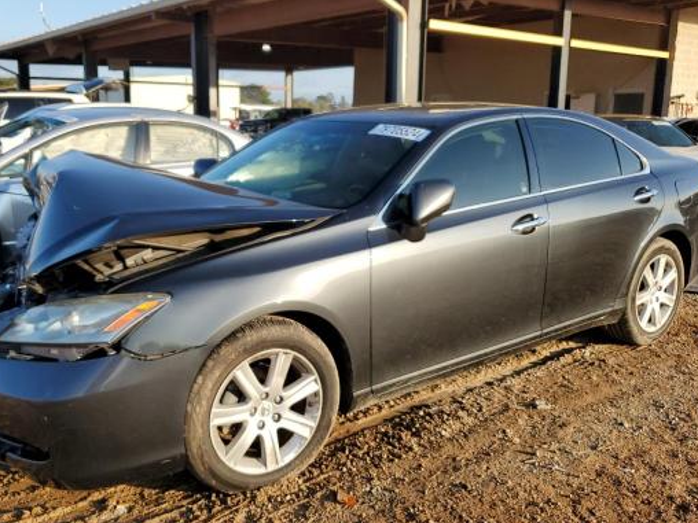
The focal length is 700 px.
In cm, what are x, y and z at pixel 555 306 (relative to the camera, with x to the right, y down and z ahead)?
(117, 26, 401)

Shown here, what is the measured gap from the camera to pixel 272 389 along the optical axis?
2901 millimetres

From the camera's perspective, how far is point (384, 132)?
376 cm

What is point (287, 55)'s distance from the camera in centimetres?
2736

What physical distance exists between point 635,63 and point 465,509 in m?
17.6

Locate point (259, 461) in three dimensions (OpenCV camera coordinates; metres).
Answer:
(-0.38, 0.85, 2.93)

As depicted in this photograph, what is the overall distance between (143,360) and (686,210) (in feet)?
12.6

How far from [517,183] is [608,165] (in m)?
0.91

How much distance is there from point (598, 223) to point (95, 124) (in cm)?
451

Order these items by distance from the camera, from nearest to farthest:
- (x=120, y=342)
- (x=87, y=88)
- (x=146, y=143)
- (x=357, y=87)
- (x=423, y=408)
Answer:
(x=120, y=342)
(x=423, y=408)
(x=146, y=143)
(x=87, y=88)
(x=357, y=87)

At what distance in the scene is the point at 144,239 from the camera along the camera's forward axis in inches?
106

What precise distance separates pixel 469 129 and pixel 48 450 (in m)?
2.55

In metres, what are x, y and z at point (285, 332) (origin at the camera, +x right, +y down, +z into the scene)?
(-0.26, 0.29, 2.86)

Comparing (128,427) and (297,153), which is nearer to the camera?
(128,427)

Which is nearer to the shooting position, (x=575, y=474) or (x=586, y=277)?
(x=575, y=474)

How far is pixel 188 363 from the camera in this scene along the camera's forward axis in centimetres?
261

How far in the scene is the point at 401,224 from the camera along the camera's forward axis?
10.7 ft

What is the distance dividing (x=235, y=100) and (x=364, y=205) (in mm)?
50415

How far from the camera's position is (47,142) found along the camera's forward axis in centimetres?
618

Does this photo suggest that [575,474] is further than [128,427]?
Yes

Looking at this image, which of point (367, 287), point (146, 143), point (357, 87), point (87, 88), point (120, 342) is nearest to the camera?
point (120, 342)

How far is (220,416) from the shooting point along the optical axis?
2.76 metres

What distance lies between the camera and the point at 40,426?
245 centimetres
